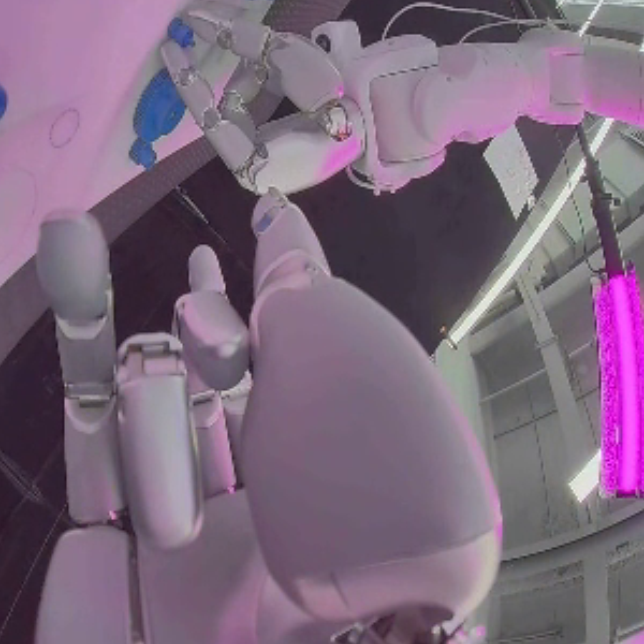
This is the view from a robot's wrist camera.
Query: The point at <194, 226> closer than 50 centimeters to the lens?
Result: No.
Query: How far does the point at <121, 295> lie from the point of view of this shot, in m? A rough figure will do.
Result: Somewhere near 0.66 meters.
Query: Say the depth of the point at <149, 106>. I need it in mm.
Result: Around 175 millimeters.
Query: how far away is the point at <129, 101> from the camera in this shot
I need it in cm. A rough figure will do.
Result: 16 centimeters or so.
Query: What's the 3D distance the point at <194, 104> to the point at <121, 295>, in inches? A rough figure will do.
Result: ~26 inches
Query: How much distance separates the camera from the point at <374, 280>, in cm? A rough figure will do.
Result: About 113 centimeters.
